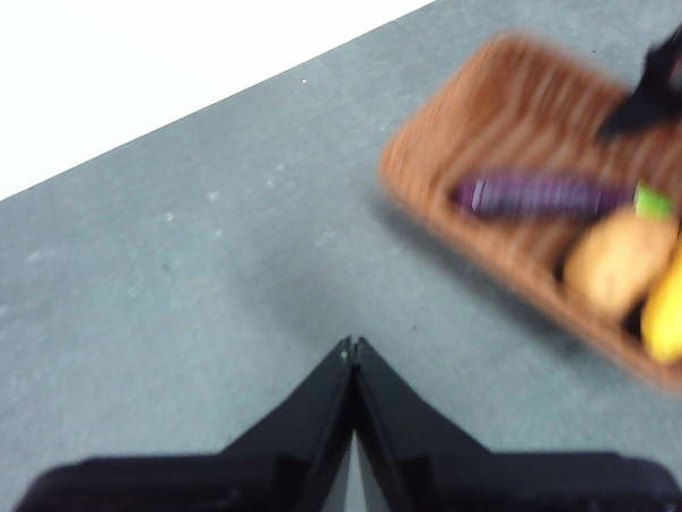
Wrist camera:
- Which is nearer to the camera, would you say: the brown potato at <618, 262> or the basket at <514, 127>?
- the brown potato
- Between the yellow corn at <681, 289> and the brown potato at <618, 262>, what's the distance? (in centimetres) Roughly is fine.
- ~5 cm
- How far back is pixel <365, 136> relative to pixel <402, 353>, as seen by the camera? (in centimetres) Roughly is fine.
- ~20 cm
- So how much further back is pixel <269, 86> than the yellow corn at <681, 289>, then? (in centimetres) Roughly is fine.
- ~46 cm
